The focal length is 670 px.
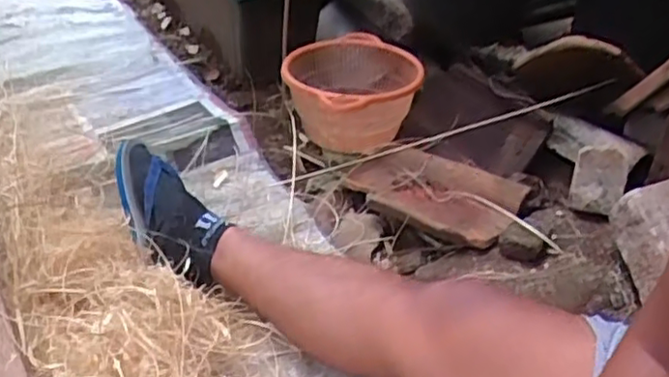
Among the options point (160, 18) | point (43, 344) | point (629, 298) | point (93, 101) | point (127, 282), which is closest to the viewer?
point (43, 344)

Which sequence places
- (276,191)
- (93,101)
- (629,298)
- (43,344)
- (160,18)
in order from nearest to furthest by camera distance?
(43,344) → (629,298) → (276,191) → (93,101) → (160,18)

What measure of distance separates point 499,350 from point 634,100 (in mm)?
608

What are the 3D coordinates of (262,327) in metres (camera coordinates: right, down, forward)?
(-0.087, 0.168, 0.808)

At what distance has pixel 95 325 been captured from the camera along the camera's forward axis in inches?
28.95

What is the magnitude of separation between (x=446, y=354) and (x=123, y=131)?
0.827 metres

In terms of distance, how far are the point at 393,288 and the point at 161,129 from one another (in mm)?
658

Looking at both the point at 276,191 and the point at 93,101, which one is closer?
the point at 276,191

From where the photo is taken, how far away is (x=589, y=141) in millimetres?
1067

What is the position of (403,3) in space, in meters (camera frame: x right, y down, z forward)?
(0.131, -0.350, 1.260)

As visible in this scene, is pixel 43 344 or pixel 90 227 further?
pixel 90 227

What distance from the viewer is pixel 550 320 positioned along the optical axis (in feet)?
1.980

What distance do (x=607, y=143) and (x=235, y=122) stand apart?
61.9cm

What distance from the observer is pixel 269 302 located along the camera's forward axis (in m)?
0.826

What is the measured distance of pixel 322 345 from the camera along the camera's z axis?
0.790 meters

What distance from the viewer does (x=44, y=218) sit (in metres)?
0.869

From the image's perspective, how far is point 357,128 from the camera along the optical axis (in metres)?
1.134

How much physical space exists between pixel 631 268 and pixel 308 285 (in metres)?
0.425

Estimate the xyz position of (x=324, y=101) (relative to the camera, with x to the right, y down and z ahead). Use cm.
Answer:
(-1.6, -14.1, 107.7)

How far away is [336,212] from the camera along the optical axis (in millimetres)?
1061

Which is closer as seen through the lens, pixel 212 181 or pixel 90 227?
pixel 90 227

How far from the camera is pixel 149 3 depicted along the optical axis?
5.106 feet

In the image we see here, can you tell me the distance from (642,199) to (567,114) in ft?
0.791
